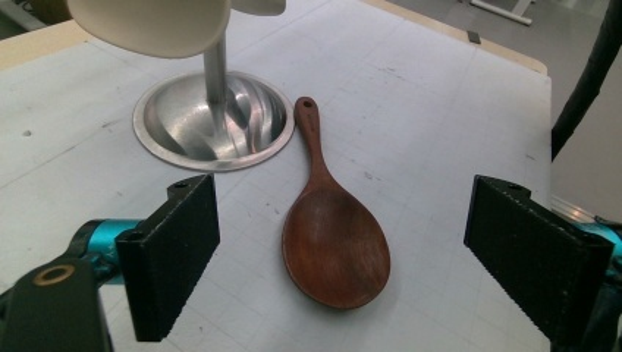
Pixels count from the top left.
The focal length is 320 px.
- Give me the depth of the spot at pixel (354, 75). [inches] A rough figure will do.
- About 16 in.
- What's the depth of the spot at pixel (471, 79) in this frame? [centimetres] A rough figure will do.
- About 44 cm.
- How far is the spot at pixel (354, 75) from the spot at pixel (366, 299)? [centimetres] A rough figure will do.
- About 28 cm.
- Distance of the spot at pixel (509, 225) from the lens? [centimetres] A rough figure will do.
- About 8 cm.
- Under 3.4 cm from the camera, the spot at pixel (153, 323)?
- No.
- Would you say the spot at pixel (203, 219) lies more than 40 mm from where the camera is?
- Yes.
